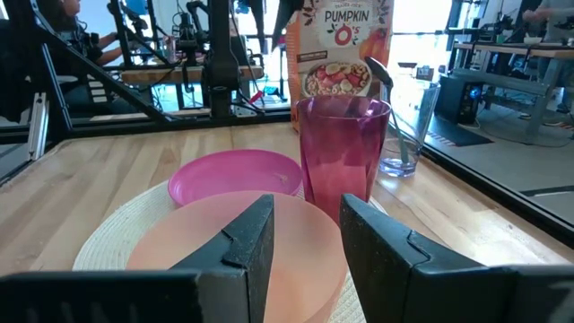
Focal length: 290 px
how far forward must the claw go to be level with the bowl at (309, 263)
around 0.123 m
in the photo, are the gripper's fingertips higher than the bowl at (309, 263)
yes
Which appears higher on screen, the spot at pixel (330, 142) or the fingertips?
the spot at pixel (330, 142)
